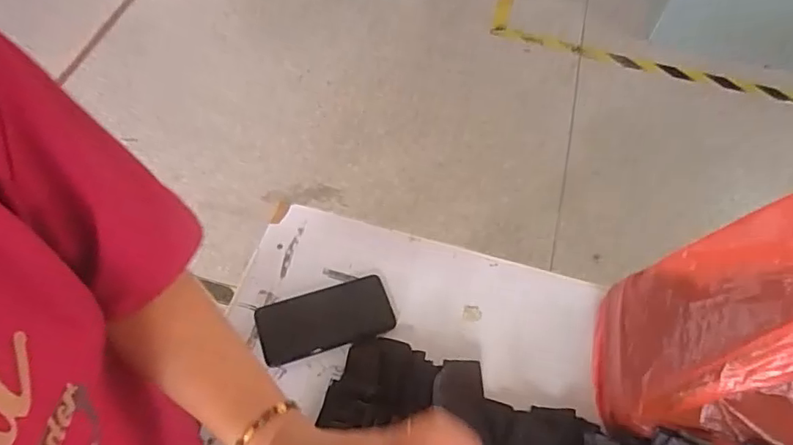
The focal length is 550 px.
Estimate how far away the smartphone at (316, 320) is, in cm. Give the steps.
Edges: (259, 340), (389, 298)
Physical size parallel to the image plane ≈ 17.1 cm
Apparent size = √((389 - 259)² + (340 - 298)²) = 137 px
Depth = focal length · physical size / apparent size = 550 · 17.1 / 137 = 68.6 cm
